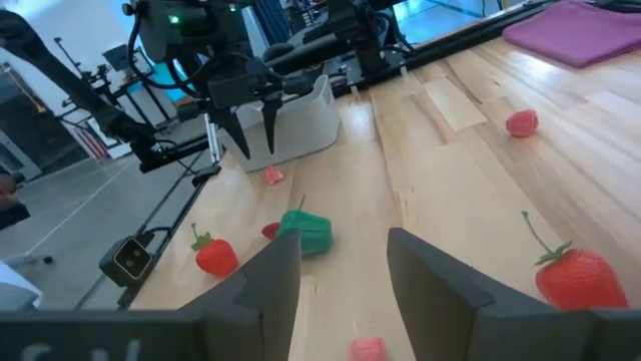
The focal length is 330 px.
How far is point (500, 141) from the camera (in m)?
0.36
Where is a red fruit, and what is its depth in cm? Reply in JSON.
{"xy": [216, 261], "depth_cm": 35.3}
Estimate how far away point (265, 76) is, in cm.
42.1
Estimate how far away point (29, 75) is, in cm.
428.9
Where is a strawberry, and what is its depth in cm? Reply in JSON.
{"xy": [577, 281], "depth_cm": 17.8}
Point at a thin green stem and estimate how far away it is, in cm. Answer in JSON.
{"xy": [526, 216], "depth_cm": 26.8}
